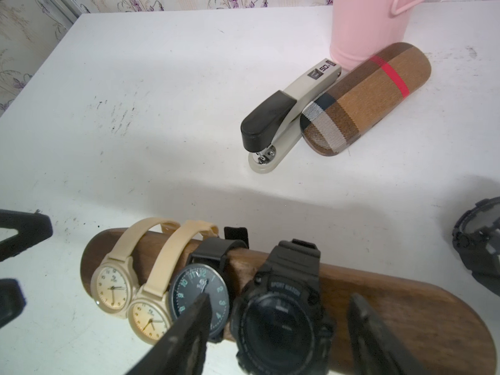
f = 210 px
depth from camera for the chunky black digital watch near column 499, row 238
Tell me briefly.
It's 14.7 cm away.
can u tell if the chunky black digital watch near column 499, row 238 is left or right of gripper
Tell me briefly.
The chunky black digital watch near column 499, row 238? right.
